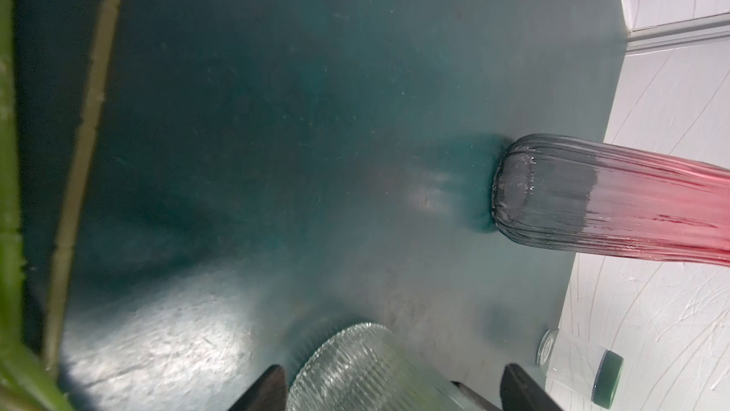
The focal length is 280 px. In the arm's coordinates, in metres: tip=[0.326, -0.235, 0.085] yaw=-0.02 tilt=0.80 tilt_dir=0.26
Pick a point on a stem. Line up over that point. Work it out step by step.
Stem: pixel (57, 292)
Going straight down, the gripper lands at: (290, 299)
Gap right in the image: about -0.073 m
Gap up in the image: about 0.032 m
Image right, in the arm's axes = (cos(yaw), sin(yaw)) = (cos(-0.02), sin(-0.02)) = (1.000, -0.020)
Image up, in the arm's axes = (-sin(yaw), cos(yaw)) = (0.020, 1.000)
Move = gap right * image right + gap up * image up = -0.073 * (1.000, -0.020) + 0.032 * (0.020, 1.000) = (-0.072, 0.033) m
Goal = tip + move = (0.326, -0.235) + (-0.072, 0.033) = (0.254, -0.202) m
Distance to move = sqrt((-0.072)^2 + 0.033^2) = 0.079 m
Lined up before the move (within 0.02 m)? 0.079 >= 0.02, so no
